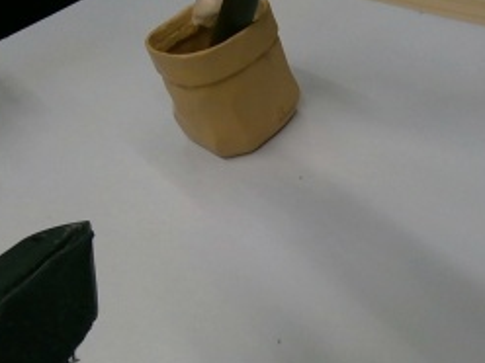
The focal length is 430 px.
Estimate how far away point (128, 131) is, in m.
0.33
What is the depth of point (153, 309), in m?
0.22
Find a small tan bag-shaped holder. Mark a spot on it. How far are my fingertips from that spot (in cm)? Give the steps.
Where the fingertips would meet: at (292, 235), depth: about 11.2 cm
Small tan bag-shaped holder: at (229, 80), depth: about 23.8 cm
Ahead = object depth - fingertip depth = 23.8 - 11.2 = 12.6 cm
Right of the fingertips: about -2.5 cm
Down from the fingertips: about -7.8 cm
Total distance = sqrt(ahead^2 + right^2 + down^2) = sqrt(12.6^2 + (-2.5)^2 + (-7.8)^2) = 15.0 cm
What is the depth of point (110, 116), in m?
0.35
